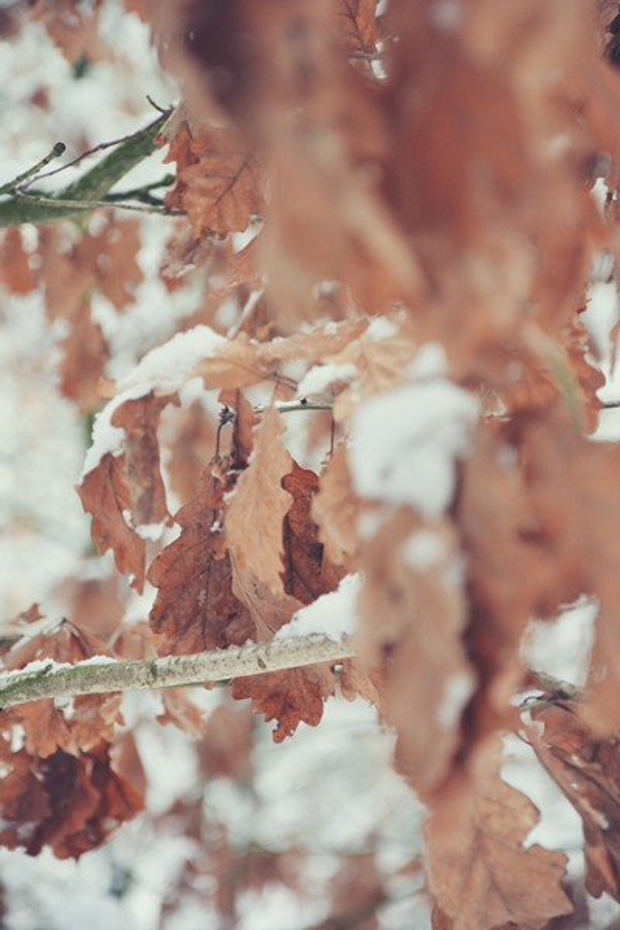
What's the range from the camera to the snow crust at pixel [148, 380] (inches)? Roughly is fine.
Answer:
~13 in
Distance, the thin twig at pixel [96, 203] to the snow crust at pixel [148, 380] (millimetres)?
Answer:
~201 mm
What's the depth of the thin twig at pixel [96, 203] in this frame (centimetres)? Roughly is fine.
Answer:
~49 cm
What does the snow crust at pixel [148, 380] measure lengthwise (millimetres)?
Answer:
~72 mm
